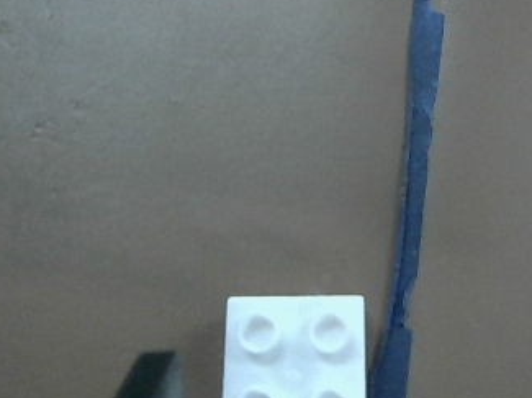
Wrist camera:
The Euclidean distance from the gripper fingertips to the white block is 2.6 cm.
